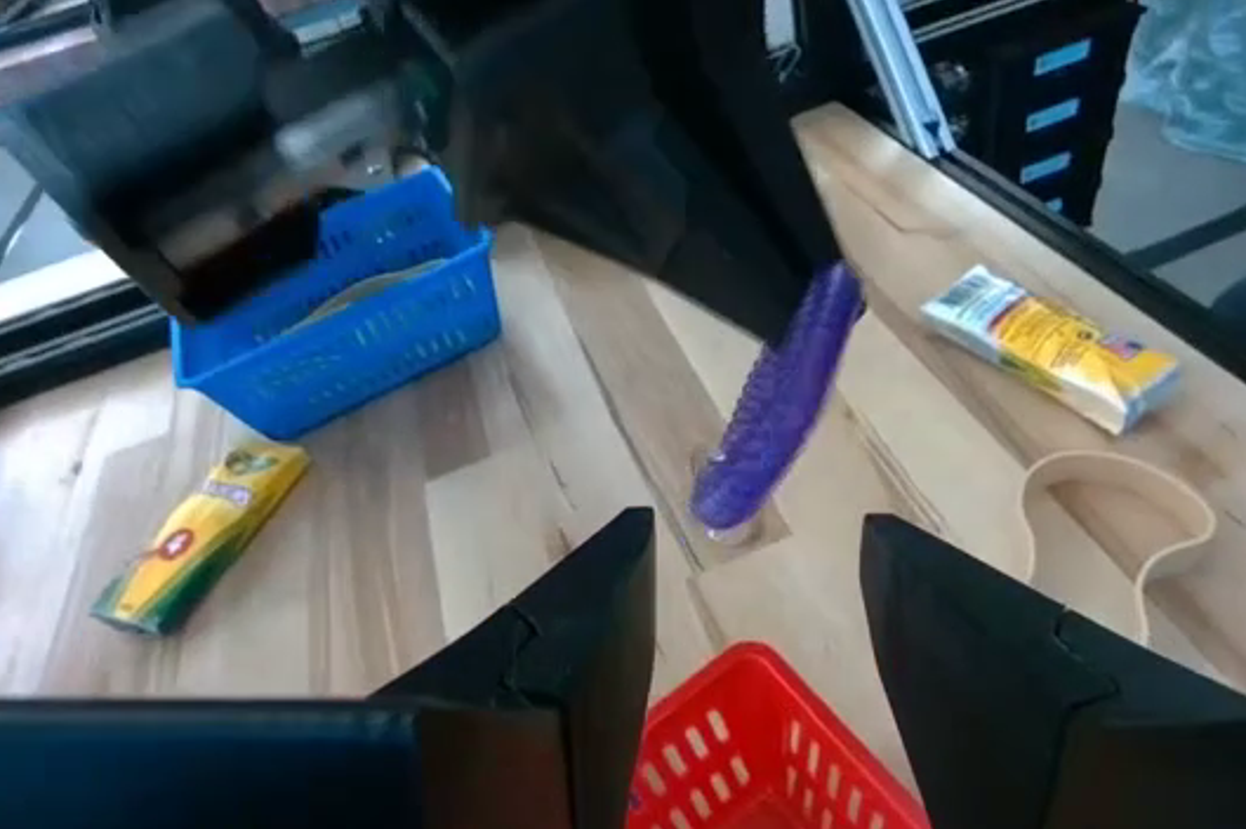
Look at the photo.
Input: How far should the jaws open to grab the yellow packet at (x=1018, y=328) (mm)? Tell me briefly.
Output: roughly 32 mm
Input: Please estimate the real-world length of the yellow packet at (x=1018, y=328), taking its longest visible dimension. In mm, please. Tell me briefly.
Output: Around 96 mm, longest side.
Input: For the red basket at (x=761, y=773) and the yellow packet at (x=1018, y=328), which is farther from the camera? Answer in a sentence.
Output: The yellow packet is deeper.
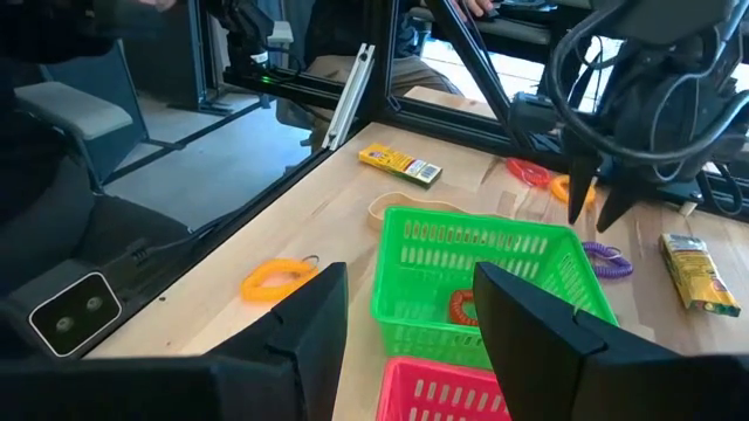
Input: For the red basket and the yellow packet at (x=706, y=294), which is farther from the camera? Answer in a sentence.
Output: The yellow packet is deeper.
